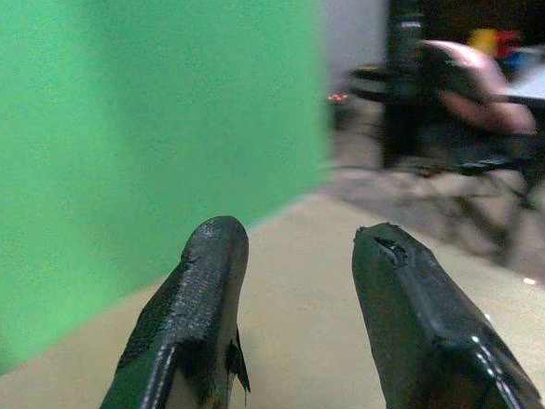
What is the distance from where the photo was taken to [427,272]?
69 mm

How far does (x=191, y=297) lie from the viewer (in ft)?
0.209

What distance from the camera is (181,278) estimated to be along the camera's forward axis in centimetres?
6.7

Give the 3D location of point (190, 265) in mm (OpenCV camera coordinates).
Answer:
(-15, 11, 70)

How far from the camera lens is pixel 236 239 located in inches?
3.30

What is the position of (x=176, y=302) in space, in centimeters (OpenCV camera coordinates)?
(-1.6, 1.6, 6.3)

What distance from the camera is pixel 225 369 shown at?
0.234 ft

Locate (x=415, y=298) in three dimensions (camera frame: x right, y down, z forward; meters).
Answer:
(0.025, 0.017, 0.066)

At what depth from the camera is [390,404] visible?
73 millimetres

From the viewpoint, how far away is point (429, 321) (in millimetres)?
62

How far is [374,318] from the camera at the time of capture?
8.5 cm

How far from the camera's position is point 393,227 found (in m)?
0.086
